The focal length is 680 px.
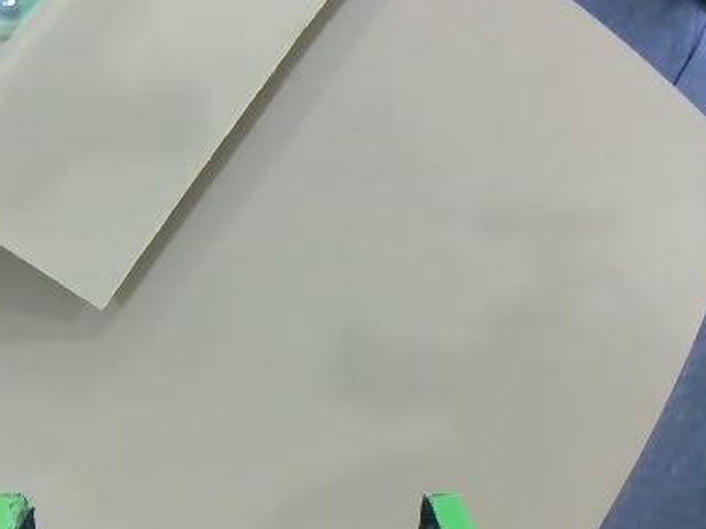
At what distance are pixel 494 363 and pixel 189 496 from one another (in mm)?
205

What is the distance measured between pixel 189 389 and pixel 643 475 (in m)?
1.331

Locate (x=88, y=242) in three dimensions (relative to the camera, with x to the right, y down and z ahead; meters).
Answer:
(-0.138, -0.014, 0.336)

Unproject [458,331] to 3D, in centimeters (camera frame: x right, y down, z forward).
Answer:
(6.6, 4.1, 41.7)

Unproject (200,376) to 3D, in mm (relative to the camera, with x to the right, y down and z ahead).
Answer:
(-88, 64, 379)

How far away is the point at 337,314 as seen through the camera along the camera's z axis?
40.2cm

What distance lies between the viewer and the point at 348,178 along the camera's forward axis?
0.416 m

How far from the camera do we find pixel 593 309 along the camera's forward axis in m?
0.442

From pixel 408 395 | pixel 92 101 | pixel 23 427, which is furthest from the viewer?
pixel 408 395

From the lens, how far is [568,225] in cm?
44.7

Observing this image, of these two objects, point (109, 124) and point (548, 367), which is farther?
point (548, 367)

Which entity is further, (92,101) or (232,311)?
(232,311)

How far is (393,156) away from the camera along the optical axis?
0.425 m

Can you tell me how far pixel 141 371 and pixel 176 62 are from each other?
176 mm

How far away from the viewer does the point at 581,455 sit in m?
0.425

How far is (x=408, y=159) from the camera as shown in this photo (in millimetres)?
427

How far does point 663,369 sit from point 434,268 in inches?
7.49

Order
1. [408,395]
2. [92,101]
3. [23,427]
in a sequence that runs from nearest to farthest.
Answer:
[92,101] → [23,427] → [408,395]

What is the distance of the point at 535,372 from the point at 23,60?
0.351 metres

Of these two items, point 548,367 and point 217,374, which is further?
point 548,367

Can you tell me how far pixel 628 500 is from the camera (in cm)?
137.7

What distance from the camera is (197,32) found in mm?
352

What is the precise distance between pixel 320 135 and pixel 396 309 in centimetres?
11.7
